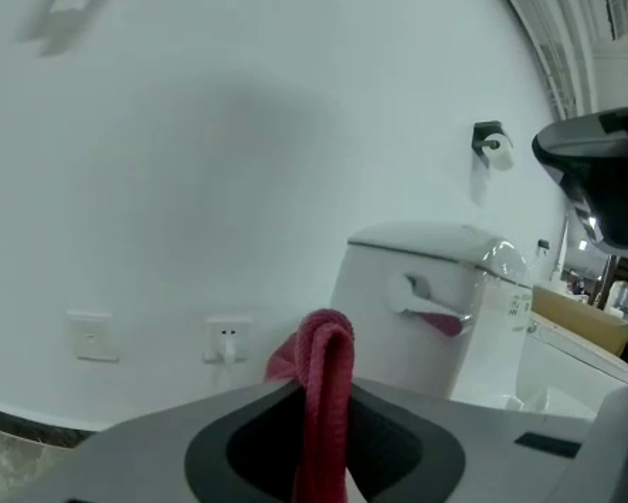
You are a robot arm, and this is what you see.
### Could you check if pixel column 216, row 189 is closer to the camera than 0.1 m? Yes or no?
no

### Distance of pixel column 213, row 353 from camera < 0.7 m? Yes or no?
yes

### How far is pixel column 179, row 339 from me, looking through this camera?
0.326 m

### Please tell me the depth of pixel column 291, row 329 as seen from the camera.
0.426 m

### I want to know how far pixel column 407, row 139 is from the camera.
0.473 m

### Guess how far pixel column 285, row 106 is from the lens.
0.338 m

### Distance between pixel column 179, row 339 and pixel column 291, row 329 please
0.218 m

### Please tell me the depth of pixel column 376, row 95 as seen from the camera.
0.411 m

